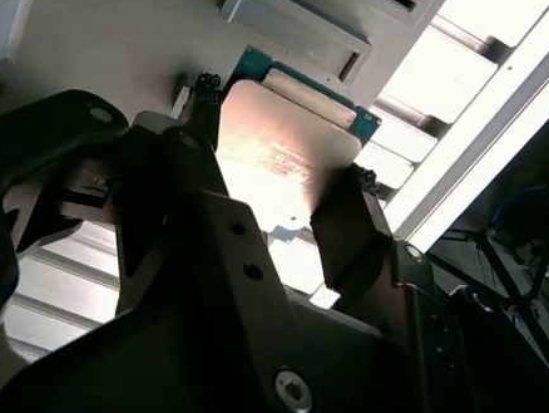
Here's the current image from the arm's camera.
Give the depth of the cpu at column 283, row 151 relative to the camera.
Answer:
14.3 centimeters
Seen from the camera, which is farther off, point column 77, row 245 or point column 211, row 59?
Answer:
point column 77, row 245
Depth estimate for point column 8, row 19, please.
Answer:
17.4 centimeters
